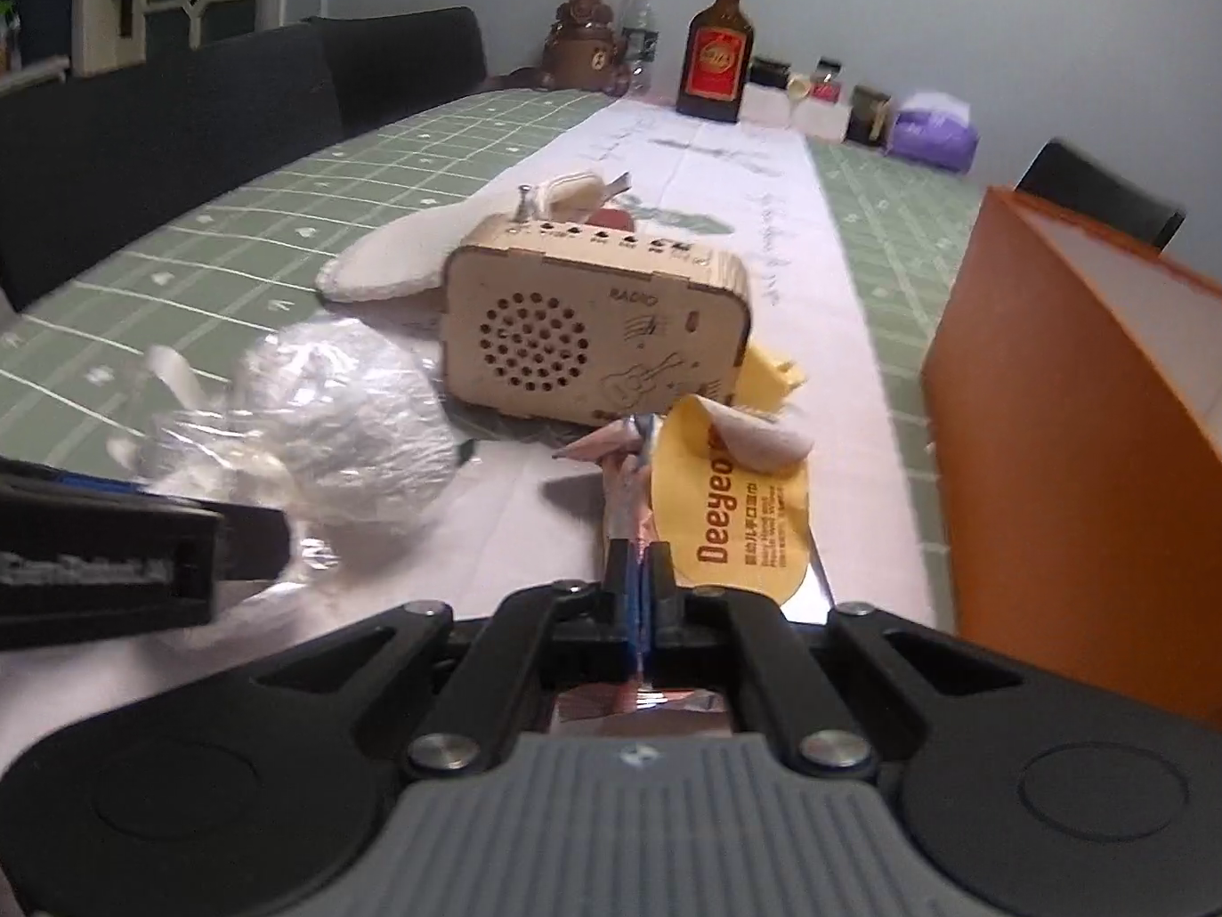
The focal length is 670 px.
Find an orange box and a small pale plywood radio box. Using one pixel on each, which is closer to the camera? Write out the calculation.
Orange box: pixel (1108, 400), depth ~ 15.0 cm
Small pale plywood radio box: pixel (579, 324), depth ~ 24.6 cm
Comparison: 15.0 < 24.6
Closer to the camera: orange box
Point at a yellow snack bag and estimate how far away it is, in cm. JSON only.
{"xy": [732, 524], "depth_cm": 15.8}
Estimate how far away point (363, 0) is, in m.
1.042
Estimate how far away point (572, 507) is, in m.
0.232
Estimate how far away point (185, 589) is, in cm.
9.2
